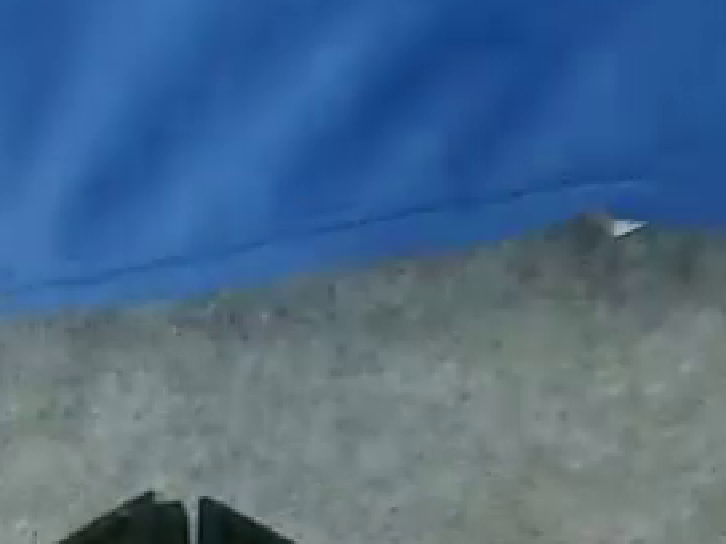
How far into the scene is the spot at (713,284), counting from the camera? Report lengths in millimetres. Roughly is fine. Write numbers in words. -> Two hundred twenty-eight millimetres.
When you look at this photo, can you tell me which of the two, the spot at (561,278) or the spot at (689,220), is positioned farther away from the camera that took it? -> The spot at (561,278).
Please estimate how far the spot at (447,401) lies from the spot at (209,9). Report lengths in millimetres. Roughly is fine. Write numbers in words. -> Eighty-five millimetres.
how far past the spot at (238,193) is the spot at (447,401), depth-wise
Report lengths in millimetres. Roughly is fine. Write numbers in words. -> Forty-eight millimetres.
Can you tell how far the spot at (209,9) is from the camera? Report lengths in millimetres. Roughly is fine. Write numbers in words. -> One hundred seventy-eight millimetres.
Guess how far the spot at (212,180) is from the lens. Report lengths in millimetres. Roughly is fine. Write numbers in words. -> One hundred seventy-three millimetres.
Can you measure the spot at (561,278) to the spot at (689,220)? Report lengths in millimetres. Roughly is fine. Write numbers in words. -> Thirty-seven millimetres.
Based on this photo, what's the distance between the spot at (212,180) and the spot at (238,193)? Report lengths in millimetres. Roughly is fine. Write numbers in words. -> Four millimetres.
